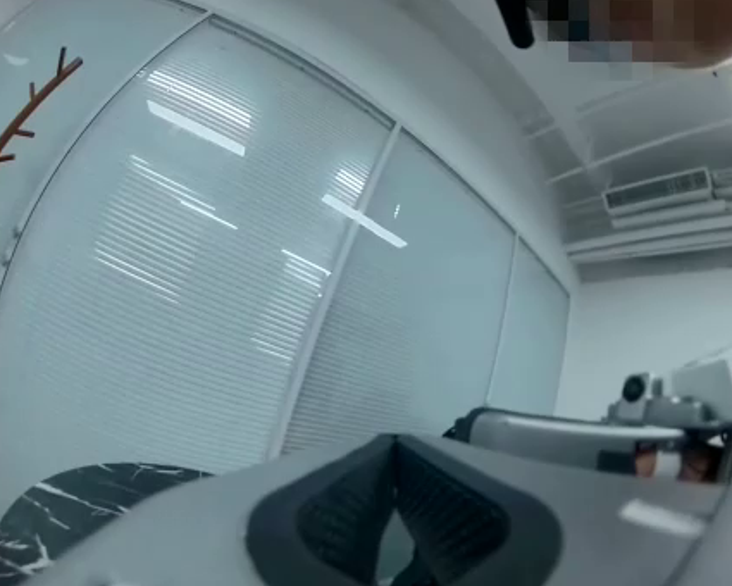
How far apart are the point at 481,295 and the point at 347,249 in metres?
0.98

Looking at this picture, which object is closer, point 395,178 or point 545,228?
point 395,178

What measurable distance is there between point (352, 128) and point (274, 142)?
17.64 inches

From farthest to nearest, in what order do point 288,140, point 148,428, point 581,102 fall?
point 581,102 → point 288,140 → point 148,428

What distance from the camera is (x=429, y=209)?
4.928 feet

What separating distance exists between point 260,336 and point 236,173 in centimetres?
70.3

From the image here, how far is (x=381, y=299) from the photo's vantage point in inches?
51.02

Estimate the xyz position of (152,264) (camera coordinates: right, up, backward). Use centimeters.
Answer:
(-80.0, 11.6, -82.9)

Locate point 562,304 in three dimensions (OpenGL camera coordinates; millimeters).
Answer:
(2004, -92, -2259)

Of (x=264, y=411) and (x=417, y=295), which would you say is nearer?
(x=264, y=411)

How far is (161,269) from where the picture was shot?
0.84 m

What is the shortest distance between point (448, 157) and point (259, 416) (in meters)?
1.84

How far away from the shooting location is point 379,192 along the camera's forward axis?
1.35 meters

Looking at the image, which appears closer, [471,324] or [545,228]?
[471,324]

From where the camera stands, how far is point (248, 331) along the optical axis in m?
0.99

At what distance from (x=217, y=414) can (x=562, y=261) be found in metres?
3.11

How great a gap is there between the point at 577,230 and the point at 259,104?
3112 millimetres

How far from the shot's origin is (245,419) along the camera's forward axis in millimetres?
938

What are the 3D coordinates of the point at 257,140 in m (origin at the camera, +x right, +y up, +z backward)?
(-0.496, 0.698, -1.062)

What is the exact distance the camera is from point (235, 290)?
3.216ft

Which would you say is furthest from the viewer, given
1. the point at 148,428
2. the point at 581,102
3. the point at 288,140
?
the point at 581,102

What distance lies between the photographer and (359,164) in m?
1.30

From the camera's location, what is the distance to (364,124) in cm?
134.7
